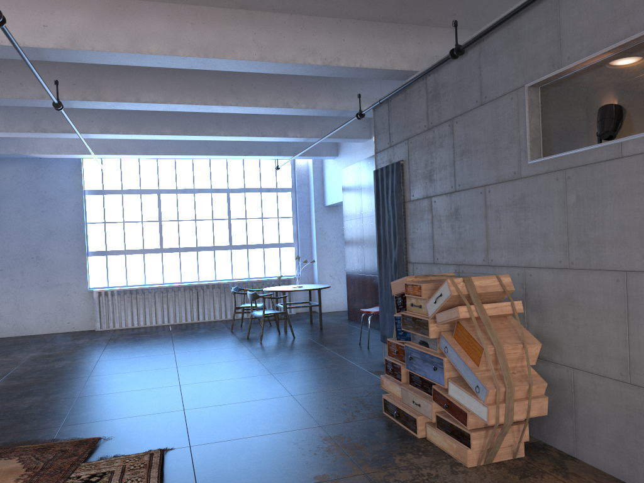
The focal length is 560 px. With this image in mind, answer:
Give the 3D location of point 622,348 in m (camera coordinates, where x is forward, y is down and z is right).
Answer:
(3.47, 0.59, 1.73)

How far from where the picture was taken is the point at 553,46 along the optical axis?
12.9 feet

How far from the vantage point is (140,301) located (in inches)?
472

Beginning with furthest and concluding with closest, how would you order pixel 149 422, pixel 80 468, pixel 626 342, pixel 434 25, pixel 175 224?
pixel 175 224, pixel 434 25, pixel 149 422, pixel 80 468, pixel 626 342

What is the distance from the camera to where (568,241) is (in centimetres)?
388

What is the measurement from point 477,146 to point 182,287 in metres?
8.90

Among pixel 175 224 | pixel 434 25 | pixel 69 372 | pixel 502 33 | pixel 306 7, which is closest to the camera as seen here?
pixel 502 33

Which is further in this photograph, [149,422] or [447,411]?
[149,422]

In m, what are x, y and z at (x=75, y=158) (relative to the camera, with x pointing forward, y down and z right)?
(11.78, -2.02, -5.72)

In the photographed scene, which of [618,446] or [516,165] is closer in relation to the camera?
[618,446]

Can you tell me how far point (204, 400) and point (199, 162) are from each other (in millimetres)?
7954

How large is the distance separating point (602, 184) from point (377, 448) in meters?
2.49

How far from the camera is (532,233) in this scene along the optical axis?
4.24 metres

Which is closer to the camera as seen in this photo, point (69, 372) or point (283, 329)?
point (69, 372)

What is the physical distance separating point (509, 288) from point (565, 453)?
1.25 meters

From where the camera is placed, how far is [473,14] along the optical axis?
19.5 feet

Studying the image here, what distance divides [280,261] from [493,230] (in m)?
9.01

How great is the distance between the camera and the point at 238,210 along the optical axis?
1299 cm

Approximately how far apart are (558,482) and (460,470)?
2.06 feet

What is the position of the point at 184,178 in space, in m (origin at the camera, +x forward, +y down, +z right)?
(12.60, -1.71, -3.65)

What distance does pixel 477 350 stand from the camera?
3807mm

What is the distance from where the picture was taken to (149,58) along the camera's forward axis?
17.7 ft

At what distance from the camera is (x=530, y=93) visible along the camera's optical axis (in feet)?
13.9
